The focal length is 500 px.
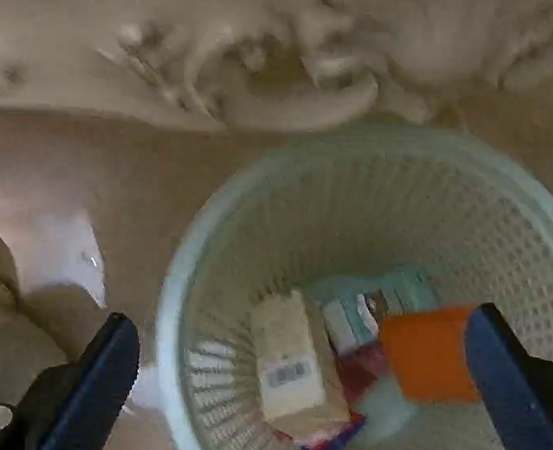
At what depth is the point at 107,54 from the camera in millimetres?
162

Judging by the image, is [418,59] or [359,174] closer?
[418,59]

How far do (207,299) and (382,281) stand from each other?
0.614ft

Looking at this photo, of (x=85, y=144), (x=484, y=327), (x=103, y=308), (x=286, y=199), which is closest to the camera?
(x=484, y=327)

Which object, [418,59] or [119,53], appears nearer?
[119,53]

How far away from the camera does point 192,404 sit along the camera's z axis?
9.38 inches

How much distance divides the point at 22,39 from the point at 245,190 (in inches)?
5.81

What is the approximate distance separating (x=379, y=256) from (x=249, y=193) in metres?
0.164

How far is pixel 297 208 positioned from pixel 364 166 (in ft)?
0.160

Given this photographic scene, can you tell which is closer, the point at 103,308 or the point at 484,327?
the point at 484,327

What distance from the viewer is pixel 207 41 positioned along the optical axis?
6.44 inches

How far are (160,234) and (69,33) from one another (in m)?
0.377

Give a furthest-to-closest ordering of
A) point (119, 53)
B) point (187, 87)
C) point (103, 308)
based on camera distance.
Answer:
point (103, 308), point (187, 87), point (119, 53)

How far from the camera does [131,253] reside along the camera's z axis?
0.509 m

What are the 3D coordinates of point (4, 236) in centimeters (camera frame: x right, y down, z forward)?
(-31.3, 1.7, 51.1)

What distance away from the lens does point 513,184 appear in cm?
27.5

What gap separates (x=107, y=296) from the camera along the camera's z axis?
1.620 feet

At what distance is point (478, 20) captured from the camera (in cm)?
17.0

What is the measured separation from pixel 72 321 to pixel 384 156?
1.206 feet

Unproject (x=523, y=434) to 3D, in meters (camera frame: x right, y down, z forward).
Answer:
(0.045, 0.040, 0.079)

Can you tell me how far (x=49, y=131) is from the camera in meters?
0.551

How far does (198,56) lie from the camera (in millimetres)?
170

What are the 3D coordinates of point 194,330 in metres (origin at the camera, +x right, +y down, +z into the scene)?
(-0.043, 0.056, 0.259)
